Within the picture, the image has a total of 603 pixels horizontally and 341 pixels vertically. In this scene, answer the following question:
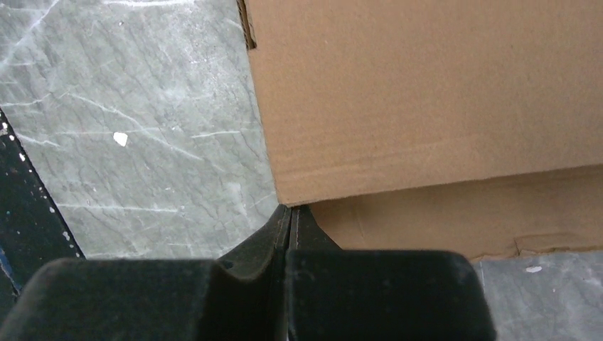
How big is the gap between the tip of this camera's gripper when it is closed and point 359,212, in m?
0.046

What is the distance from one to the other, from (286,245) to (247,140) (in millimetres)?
108

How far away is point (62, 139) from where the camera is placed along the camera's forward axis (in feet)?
0.669

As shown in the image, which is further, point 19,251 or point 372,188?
point 19,251

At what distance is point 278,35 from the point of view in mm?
109

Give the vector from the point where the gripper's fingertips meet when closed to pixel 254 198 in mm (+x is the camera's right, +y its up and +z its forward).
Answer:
(-27, 0, 44)

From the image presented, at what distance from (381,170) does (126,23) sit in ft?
0.568

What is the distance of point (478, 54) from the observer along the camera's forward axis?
0.333 feet

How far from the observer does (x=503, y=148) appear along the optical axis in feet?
0.350

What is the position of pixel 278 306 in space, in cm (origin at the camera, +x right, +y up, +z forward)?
(-0.5, -2.6, 5.8)

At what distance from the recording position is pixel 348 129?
113 mm

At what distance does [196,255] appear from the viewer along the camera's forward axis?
8.19 inches

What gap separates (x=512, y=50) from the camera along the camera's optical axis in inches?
3.93

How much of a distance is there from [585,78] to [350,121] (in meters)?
0.076

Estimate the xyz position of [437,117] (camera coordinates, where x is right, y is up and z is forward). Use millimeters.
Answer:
(46, 18, 108)

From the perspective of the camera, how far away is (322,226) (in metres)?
0.180

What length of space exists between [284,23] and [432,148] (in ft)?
0.227

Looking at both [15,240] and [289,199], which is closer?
[289,199]

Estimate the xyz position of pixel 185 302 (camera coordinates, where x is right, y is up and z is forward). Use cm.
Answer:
(-1.2, -1.3, 3.0)

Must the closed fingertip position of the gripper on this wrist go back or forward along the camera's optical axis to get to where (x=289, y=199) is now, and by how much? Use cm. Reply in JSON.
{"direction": "back", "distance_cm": 2.7}

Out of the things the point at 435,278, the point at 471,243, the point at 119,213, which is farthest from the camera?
the point at 119,213

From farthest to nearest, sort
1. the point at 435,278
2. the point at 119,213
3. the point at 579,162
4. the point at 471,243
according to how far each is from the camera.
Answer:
the point at 119,213, the point at 471,243, the point at 579,162, the point at 435,278

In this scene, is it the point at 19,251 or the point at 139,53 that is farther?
the point at 19,251

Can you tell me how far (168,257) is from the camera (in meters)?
0.212

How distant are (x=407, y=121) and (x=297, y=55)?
0.045m

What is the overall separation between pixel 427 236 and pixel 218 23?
170 mm

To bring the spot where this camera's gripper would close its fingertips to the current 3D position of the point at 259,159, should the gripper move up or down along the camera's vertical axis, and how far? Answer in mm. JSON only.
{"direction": "up", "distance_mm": 24}
